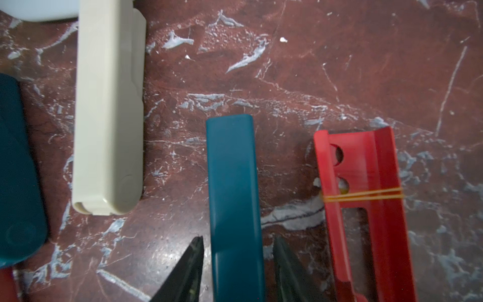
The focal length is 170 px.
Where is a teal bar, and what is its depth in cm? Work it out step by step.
Position in the image: (237, 254)
Edge pixels: (210, 210), (259, 207)
Apparent size = √((259 − 210)² + (210 − 207)²) = 49 px
Real size ≈ 2.6 cm
Distance = focal length × real size ÷ apparent size = 170 × 2.6 ÷ 49 = 9.0 cm
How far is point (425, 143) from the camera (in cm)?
11.0
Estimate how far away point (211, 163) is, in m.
0.092
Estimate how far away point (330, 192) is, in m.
0.089
